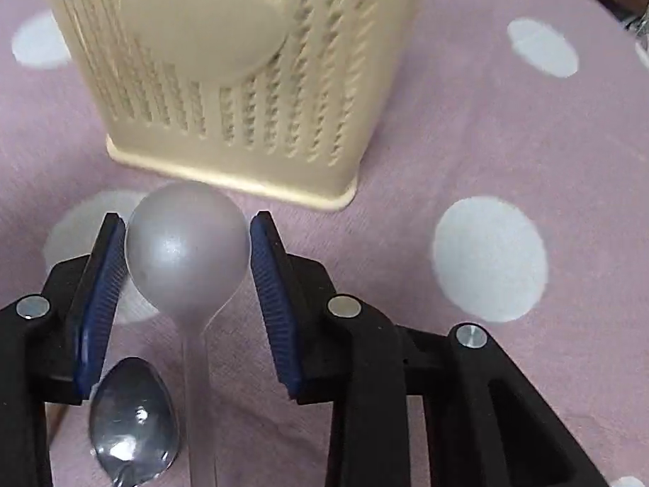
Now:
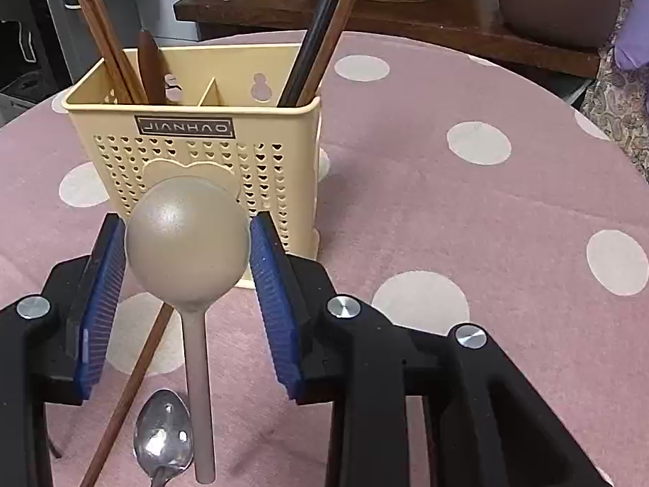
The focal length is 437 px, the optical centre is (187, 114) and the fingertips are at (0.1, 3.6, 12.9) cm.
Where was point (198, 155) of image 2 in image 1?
out of view
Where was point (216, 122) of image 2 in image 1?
out of view
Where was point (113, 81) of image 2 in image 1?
out of view
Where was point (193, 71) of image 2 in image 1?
out of view
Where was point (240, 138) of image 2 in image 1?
out of view
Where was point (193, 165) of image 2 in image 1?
out of view
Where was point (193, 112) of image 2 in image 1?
out of view
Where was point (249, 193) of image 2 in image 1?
[300, 48]
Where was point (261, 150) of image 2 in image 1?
out of view
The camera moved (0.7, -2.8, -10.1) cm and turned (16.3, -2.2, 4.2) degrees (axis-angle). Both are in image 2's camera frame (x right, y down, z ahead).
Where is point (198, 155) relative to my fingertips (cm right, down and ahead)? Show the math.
In image 1: out of view, so can't triangulate
Depth by eye ~ 22.8 cm
Right of the camera = (x - centre x) * depth / focal length = (198 - 187) * 22.8 / 437 = 0.6 cm
Down from the camera = (y - centre y) * depth / focal length = (155 - 114) * 22.8 / 437 = 2.1 cm
From the fingertips = (right, down, depth) - fingertips = (0.6, 2.1, 22.8) - (0.1, 3.6, 12.9) = (0.5, -1.5, 9.9) cm
Between the fingers? no
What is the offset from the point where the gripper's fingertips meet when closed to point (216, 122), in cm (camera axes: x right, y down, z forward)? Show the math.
In image 1: out of view, so can't triangulate
Depth by eye ~ 21.0 cm
Right of the camera = (x - centre x) * depth / focal length = (216 - 187) * 21.0 / 437 = 1.4 cm
Down from the camera = (y - centre y) * depth / focal length = (122 - 114) * 21.0 / 437 = 0.4 cm
From the fingertips = (right, down, depth) - fingertips = (1.4, 0.4, 21.0) - (0.1, 3.6, 12.9) = (1.3, -3.2, 8.1) cm
Between the fingers? no
